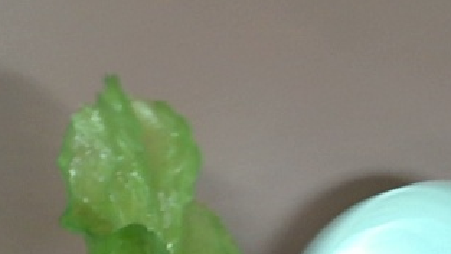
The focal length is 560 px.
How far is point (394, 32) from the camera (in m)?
0.382
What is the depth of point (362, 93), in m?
0.375
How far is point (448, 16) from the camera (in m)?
0.396
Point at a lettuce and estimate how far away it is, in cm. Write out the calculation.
Pixel: (130, 160)
Endpoints: (62, 143), (239, 251)
Size in the image = √((239 − 62)² + (251 − 143)²) = 207 px
True size ≈ 6.7 cm
Distance = focal length × true size ÷ size in the image = 560 × 6.7 ÷ 207 = 18.1 cm
